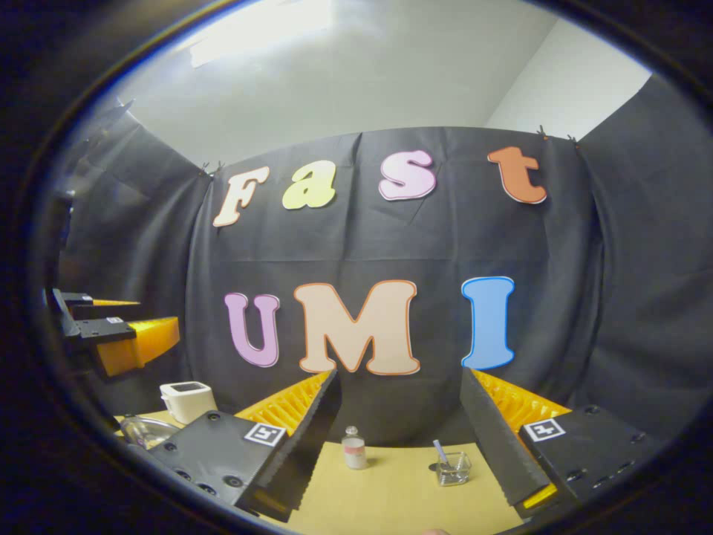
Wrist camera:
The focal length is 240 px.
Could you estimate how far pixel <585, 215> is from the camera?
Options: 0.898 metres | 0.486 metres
0.486 metres
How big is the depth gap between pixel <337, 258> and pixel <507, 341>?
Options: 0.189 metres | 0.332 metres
0.189 metres
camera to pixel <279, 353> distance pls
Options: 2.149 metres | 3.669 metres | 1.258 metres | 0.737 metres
0.737 metres
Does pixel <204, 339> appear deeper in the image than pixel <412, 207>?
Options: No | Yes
Yes
